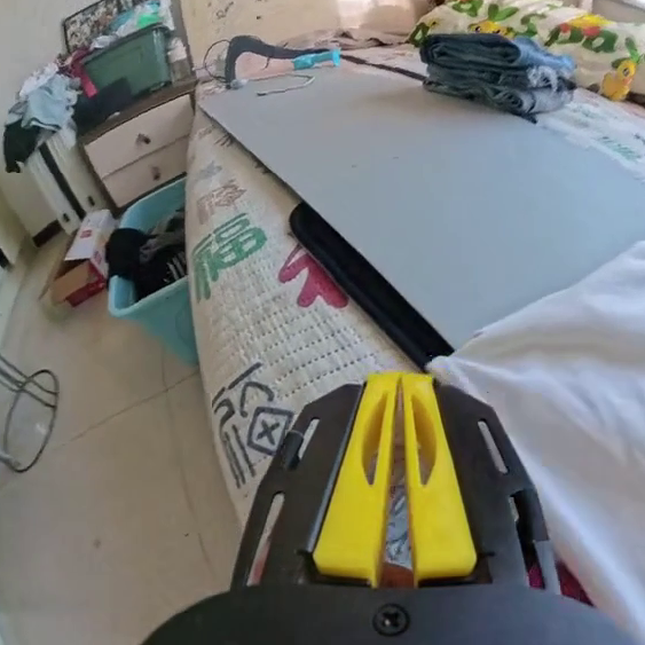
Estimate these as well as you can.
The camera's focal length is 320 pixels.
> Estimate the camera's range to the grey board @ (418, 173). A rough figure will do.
Looks like 34 centimetres.
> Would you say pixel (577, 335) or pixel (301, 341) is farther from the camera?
It would be pixel (301, 341).
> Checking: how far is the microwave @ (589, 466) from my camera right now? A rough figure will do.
This image doesn't seem to have a microwave in it.
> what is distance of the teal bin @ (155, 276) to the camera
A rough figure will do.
Roughly 78 centimetres.
